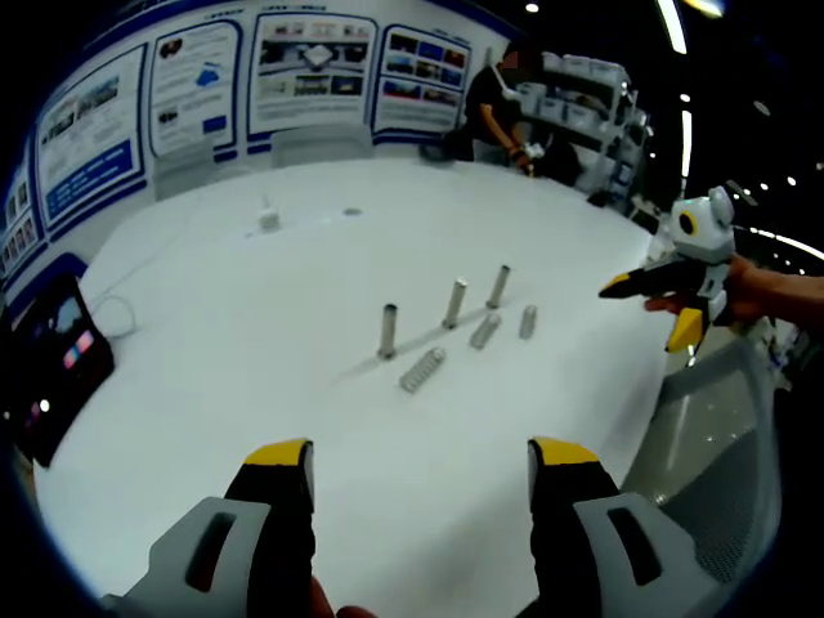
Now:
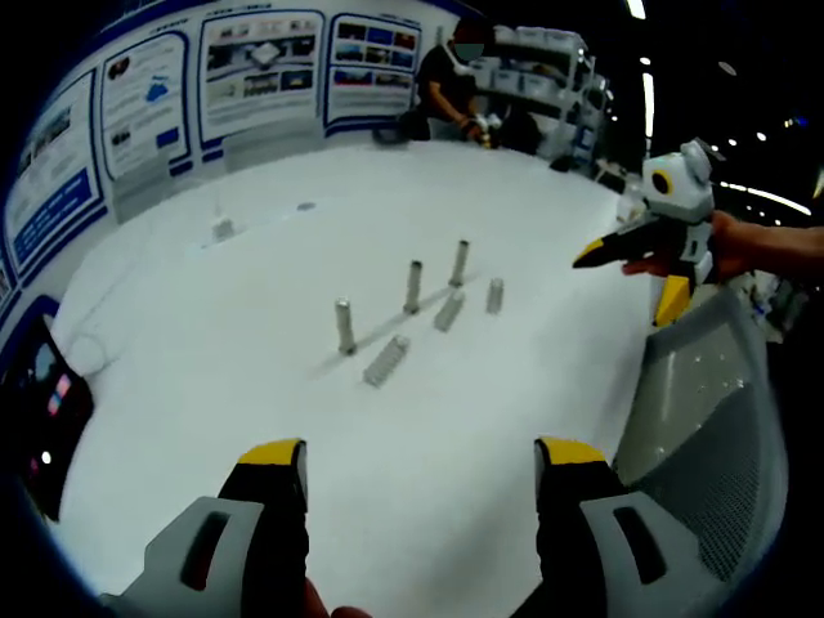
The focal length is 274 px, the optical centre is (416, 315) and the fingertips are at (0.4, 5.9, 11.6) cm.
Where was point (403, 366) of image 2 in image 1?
[437, 377]
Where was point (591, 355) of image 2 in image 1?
[609, 385]
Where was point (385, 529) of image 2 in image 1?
[400, 533]
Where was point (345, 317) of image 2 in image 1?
[390, 320]
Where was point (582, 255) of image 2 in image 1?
[608, 286]
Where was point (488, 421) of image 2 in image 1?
[511, 438]
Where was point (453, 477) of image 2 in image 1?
[472, 487]
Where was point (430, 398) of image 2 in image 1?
[460, 410]
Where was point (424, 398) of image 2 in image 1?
[454, 409]
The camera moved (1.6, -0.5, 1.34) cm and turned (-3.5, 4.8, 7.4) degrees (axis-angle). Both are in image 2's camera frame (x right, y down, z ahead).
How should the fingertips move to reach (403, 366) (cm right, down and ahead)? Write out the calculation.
Same point in image 1: (437, 377)
Lens distortion: small
With the camera's turn undone = (437, 377) rotated by (3.5, -4.8, -7.4) degrees = (421, 358)
Shift in x = 421 − 403 = 18 px
Pixels from centre = 421 − 416 = 5 px
Depth = (focal length × move right − pixels from centre × move ahead) / shift = (274 × 1.6 − 5 × 1.34) / 18 = (438.4 − 6.7) / 18 = 431.7 / 18 = 24.0 cm
Right of the camera = (x − centre x) × depth / focal length = (403 − 416) × 24.0 / 274 = -1.1 cm
Down from the camera = (y − centre y) × depth / focal length = (366 − 315) × 24.0 / 274 = 4.5 cm
From the fingertips = (right, down, depth) − fingertips = (-1.1, 4.5, 24.0) − (0.4, 5.9, 11.6) = (-1.5, -1.4, 12.4) cm
Between the fingers? no
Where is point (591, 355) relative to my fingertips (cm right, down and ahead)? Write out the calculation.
Same point in image 1: (609, 385)
Lens distortion: too large to triangulate
Estimated depth ≈ 26.0 cm
Right of the camera ≈ 19.7 cm
Down from the camera ≈ 4.5 cm
From the fingertips = (right, down, depth) − fingertips = (19.7, 4.5, 26.0) − (0.4, 5.9, 11.6) = (19.3, -1.4, 14.4) cm
Between the fingers? no
